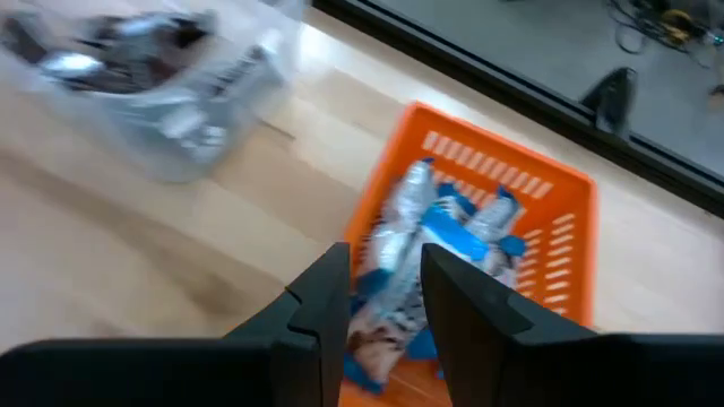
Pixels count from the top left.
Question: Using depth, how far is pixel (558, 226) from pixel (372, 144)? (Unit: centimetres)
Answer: 12.7 cm.

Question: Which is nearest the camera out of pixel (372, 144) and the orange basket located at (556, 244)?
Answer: The orange basket located at (556, 244).

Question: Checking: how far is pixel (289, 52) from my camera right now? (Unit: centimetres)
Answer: 28.2 cm.

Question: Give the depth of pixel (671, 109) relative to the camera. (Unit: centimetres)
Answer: 184.5 cm.

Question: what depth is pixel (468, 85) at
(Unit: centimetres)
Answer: 30.2 cm.

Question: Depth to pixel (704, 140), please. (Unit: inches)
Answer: 69.7 in.

